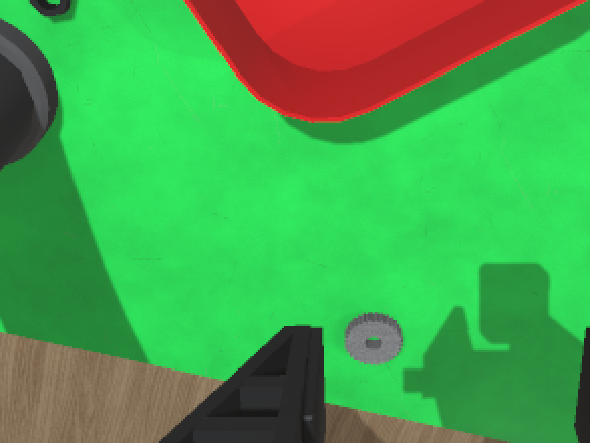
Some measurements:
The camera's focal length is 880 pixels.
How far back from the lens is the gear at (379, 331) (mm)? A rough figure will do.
~585 millimetres
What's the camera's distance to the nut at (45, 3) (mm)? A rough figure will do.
~490 millimetres
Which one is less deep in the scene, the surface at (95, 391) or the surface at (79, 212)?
the surface at (79, 212)
